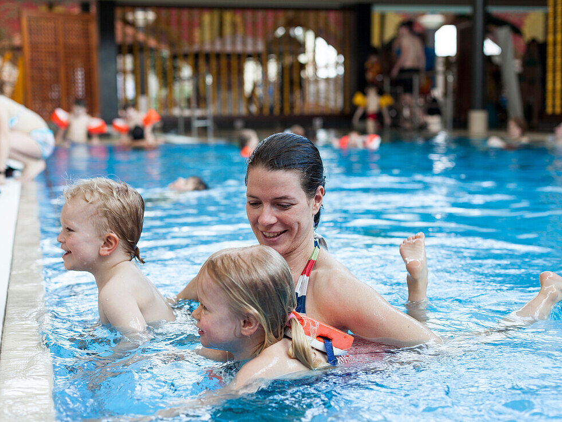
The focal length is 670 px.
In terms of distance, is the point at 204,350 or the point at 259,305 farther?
the point at 204,350

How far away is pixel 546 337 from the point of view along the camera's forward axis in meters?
2.55

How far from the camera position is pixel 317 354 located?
2.06 metres

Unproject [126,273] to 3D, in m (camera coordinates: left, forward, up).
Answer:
(0.58, 2.52, -0.23)

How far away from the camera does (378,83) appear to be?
1974cm

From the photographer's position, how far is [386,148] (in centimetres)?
1233

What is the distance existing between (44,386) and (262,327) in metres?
0.66

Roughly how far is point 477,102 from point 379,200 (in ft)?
31.6

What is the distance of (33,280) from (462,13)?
20.3 m

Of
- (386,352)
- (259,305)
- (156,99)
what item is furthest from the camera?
(156,99)

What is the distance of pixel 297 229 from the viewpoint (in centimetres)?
220

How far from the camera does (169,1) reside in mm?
18125

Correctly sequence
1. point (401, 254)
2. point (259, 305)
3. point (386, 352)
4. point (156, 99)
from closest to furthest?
point (259, 305)
point (386, 352)
point (401, 254)
point (156, 99)

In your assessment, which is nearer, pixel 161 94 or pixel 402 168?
pixel 402 168

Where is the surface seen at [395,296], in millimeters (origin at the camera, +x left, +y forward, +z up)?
(-554, 3233, -412)

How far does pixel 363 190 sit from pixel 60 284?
4237mm

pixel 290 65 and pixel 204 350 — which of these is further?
pixel 290 65

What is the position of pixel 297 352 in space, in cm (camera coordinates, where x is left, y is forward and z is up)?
(-5, 196, -41)

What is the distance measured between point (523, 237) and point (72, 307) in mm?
3038

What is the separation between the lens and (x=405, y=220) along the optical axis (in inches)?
210

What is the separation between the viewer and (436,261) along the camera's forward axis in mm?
3950

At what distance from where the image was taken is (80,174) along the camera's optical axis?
8314 mm

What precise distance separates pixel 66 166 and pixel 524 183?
6.04 metres
